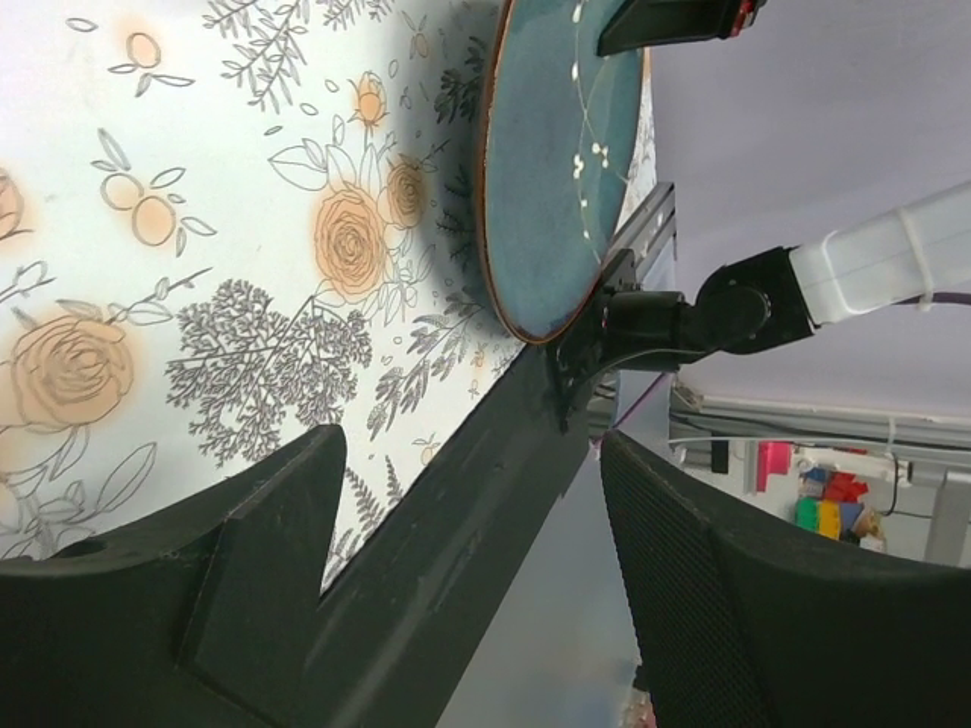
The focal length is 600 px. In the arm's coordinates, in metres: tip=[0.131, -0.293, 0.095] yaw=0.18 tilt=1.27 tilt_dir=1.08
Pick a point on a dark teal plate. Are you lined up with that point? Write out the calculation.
Dark teal plate: pixel (562, 105)
Where the gripper would land, going straight down: (249, 423)
Offset right in the picture ≈ 0.188 m
Offset up in the picture ≈ 0.160 m
Picture right, in the arm's axes = (cos(yaw), sin(yaw)) = (cos(0.18), sin(0.18)) = (0.984, 0.179)
Picture up, in the arm's axes = (-sin(yaw), cos(yaw)) = (-0.179, 0.984)
Move = offset right × picture right + offset up × picture up = 0.188 × (0.984, 0.179) + 0.160 × (-0.179, 0.984) = (0.156, 0.191) m
Target = tip + move = (0.131, -0.293) + (0.156, 0.191) = (0.287, -0.102) m
Distance to move = √(0.156² + 0.191²) = 0.247 m
Lined up (within 0.02 m)? 0.247 ≥ 0.02, so no
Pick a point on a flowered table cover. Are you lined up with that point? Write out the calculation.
Flowered table cover: pixel (237, 243)
Where the gripper would land, going straight down: (249, 423)
Offset right in the picture ≈ -0.006 m
Offset up in the picture ≈ 0.054 m
Picture right, in the arm's axes = (cos(yaw), sin(yaw)) = (cos(0.18), sin(0.18)) = (0.984, 0.179)
Picture up, in the arm's axes = (-sin(yaw), cos(yaw)) = (-0.179, 0.984)
Move = offset right × picture right + offset up × picture up = -0.006 × (0.984, 0.179) + 0.054 × (-0.179, 0.984) = (-0.016, 0.052) m
Target = tip + move = (0.131, -0.293) + (-0.016, 0.052) = (0.115, -0.241) m
Distance to move = √((-0.016)² + 0.052²) = 0.054 m
Lined up (within 0.02 m)? 0.054 ≥ 0.02, so no
